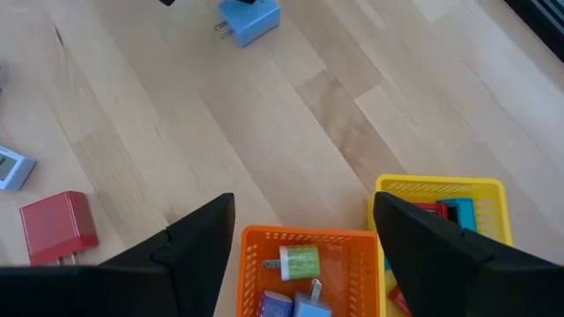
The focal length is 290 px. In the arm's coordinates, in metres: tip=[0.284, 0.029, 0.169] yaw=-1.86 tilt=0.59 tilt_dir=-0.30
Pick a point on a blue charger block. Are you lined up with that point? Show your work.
Blue charger block: at (251, 18)
Where the gripper would land: (290, 217)
Gap right in the image ≈ -0.042 m
Gap up in the image ≈ 0.210 m
Image right, in the arm's axes = (cos(yaw), sin(yaw)) = (cos(-1.86), sin(-1.86)) = (-0.285, -0.958)
Image up, in the arm's axes = (-sin(yaw), cos(yaw)) = (0.958, -0.285)
Move = gap right × image right + gap up × image up = -0.042 × (-0.285, -0.958) + 0.210 × (0.958, -0.285) = (0.213, -0.020) m
Target = tip + move = (0.284, 0.029) + (0.213, -0.020) = (0.497, 0.009) m
Distance to move = √(0.213² + (-0.020)²) = 0.214 m
Lined up (within 0.02 m)? 0.214 ≥ 0.02, so no
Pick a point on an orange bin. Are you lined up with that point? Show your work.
Orange bin: at (359, 291)
Where the gripper would land: (290, 217)
Gap right in the image ≈ 0.059 m
Gap up in the image ≈ -0.064 m
Image right, in the arm's axes = (cos(yaw), sin(yaw)) = (cos(-1.86), sin(-1.86)) = (-0.285, -0.958)
Image up, in the arm's axes = (-sin(yaw), cos(yaw)) = (0.958, -0.285)
Move = gap right × image right + gap up × image up = 0.059 × (-0.285, -0.958) + (-0.064) × (0.958, -0.285) = (-0.078, -0.038) m
Target = tip + move = (0.284, 0.029) + (-0.078, -0.038) = (0.206, -0.009) m
Distance to move = √((-0.078)² + (-0.038)²) = 0.087 m
Lined up (within 0.02 m)? 0.087 ≥ 0.02, so no
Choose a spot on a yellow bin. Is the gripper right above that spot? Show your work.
Yellow bin: at (416, 188)
Where the gripper would land: (290, 217)
Gap right in the image ≈ 0.112 m
Gap up in the image ≈ 0.024 m
Image right, in the arm's axes = (cos(yaw), sin(yaw)) = (cos(-1.86), sin(-1.86)) = (-0.285, -0.958)
Image up, in the arm's axes = (-sin(yaw), cos(yaw)) = (0.958, -0.285)
Move = gap right × image right + gap up × image up = 0.112 × (-0.285, -0.958) + 0.024 × (0.958, -0.285) = (-0.009, -0.114) m
Target = tip + move = (0.284, 0.029) + (-0.009, -0.114) = (0.275, -0.085) m
Distance to move = √((-0.009)² + (-0.114)²) = 0.114 m
Lined up (within 0.02 m)? 0.114 ≥ 0.02, so no
